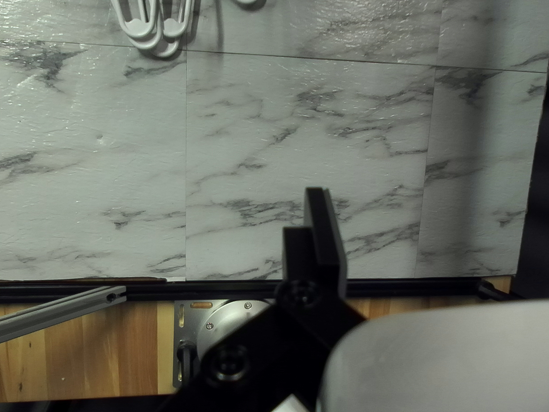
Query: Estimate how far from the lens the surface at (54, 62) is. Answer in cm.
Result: Estimated at 51.5 cm.
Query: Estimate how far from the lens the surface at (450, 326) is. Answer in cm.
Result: Estimated at 7.5 cm.
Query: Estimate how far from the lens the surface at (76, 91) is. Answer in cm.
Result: Estimated at 52.5 cm.
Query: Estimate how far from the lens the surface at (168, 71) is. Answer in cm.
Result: Estimated at 54.0 cm.
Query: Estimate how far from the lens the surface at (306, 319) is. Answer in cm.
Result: Estimated at 9.6 cm.
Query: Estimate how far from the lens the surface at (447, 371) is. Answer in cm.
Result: Estimated at 6.8 cm.
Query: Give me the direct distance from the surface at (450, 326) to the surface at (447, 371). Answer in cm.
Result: Around 0.9 cm.
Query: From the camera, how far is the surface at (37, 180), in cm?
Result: 53.6 cm, roughly.
